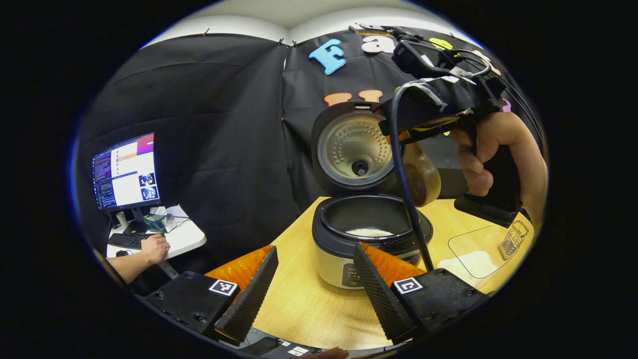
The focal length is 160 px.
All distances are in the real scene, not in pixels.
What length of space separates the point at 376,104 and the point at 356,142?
107 mm

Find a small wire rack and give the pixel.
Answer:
[512, 239]

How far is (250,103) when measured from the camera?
743 mm

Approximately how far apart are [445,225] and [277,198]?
2.941 feet

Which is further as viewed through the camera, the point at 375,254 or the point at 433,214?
the point at 433,214

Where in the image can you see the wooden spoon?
(422, 175)

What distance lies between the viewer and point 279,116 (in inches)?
34.74

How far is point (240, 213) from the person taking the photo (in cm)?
82.2

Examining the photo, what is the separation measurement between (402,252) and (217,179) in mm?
851

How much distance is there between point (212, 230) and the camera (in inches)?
28.23

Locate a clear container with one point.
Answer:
(481,244)

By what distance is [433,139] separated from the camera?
0.56 meters

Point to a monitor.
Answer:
(124, 172)

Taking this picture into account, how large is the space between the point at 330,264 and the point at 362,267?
0.12 meters

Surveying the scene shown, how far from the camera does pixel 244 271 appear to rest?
87 mm

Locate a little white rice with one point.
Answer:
(370, 232)

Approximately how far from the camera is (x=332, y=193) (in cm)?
40.4

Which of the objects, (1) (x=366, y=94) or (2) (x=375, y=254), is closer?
(2) (x=375, y=254)

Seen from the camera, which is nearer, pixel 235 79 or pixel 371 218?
pixel 371 218

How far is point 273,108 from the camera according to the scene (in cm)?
84.5

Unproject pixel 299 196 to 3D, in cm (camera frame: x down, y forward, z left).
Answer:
(11.5, 100.5, 12.0)

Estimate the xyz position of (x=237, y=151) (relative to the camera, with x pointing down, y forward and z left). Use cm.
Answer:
(-18.1, 75.8, 43.6)
